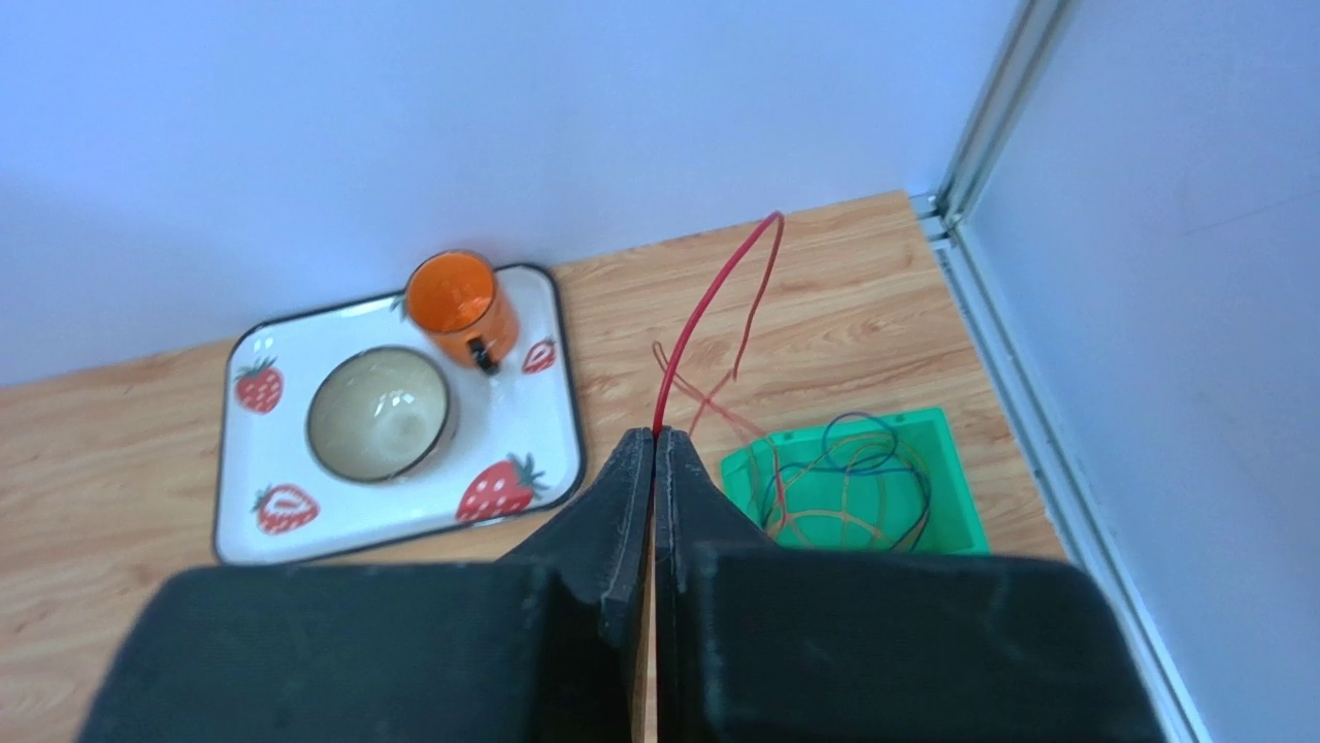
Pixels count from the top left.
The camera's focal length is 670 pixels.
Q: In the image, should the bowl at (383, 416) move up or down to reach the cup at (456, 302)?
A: up
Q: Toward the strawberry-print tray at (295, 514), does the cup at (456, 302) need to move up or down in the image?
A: down
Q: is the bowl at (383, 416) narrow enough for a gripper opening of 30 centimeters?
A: yes
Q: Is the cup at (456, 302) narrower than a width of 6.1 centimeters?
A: no
